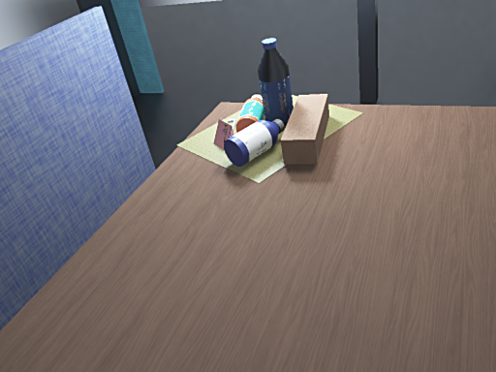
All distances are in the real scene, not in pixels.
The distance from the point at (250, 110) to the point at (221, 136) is 8.7 cm.
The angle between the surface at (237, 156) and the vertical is 1°.
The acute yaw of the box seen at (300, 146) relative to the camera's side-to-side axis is 75°.
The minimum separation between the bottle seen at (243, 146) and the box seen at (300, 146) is 1.5 cm.
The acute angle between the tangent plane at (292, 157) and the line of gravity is 0°.
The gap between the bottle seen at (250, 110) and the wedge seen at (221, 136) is 1.9 cm.
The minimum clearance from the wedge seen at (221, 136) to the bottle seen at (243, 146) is 3.0 cm.
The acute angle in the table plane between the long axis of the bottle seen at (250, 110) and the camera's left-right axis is 81°.
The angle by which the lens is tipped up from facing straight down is 56°.
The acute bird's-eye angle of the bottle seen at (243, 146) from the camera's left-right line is 43°.
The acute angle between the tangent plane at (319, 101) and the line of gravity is 89°.
